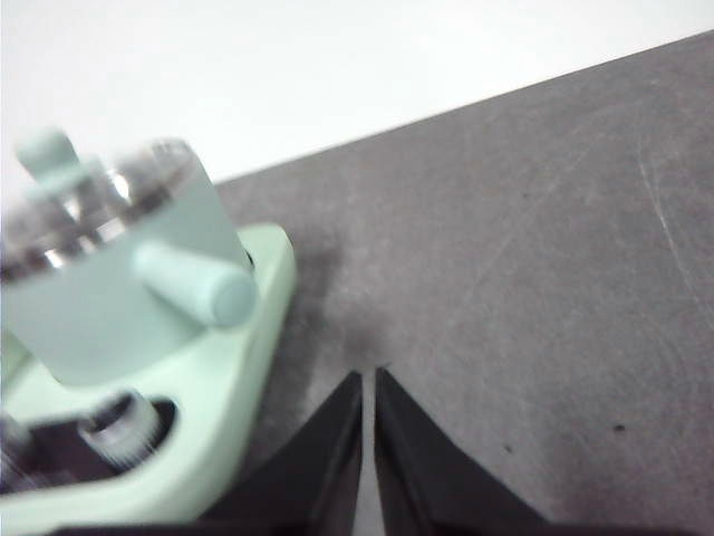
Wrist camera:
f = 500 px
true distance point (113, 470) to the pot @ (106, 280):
4 in
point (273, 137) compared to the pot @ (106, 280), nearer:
The pot @ (106, 280)
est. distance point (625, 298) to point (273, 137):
22 in
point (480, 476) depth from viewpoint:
3 in
